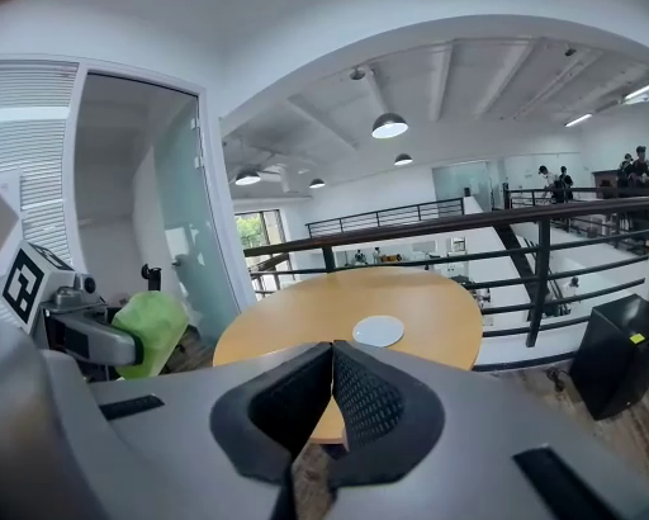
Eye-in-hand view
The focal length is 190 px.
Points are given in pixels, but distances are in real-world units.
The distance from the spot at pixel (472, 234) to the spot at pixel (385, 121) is fifteen feet.
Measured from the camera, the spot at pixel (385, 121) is seven feet away.
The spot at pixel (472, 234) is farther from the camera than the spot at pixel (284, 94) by eleven feet.
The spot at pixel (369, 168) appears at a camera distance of twenty feet.
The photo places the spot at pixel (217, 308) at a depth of five feet.
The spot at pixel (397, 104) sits thirteen feet from the camera.
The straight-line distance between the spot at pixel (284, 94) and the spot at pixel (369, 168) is nineteen feet.
